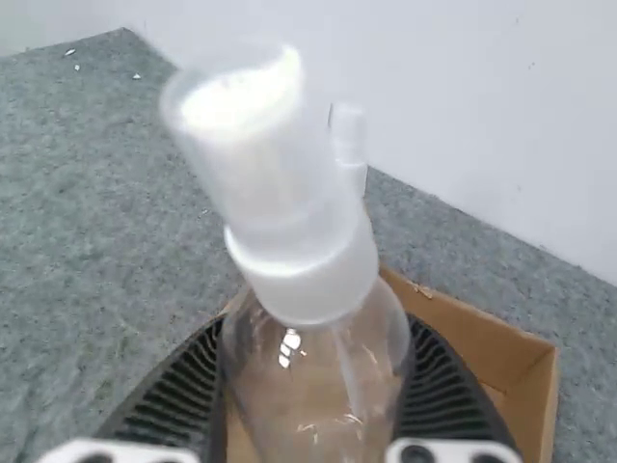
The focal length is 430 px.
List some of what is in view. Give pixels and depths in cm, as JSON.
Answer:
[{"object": "cardboard box", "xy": [510, 356], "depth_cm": 23.5}]

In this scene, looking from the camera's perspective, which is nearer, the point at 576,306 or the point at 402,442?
the point at 402,442

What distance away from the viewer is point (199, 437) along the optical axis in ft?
0.267

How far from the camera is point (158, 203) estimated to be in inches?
13.55

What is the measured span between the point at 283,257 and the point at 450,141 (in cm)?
31.0

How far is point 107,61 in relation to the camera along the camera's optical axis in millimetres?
502

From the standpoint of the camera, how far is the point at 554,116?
0.989ft

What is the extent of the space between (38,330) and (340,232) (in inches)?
9.46

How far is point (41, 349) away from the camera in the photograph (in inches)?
9.52

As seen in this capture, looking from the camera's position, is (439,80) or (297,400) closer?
(297,400)

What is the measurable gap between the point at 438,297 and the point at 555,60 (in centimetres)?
17.9

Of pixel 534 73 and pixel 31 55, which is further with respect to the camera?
pixel 31 55

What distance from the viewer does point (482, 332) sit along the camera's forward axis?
0.774 feet

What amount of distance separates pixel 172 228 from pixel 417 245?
0.189 metres

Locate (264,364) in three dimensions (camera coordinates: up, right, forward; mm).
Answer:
(-30, -12, 99)

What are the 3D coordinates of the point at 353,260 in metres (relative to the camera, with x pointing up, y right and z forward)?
(-0.006, 0.007, 0.089)

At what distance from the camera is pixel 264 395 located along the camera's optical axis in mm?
100

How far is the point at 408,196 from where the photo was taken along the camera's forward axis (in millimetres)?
389
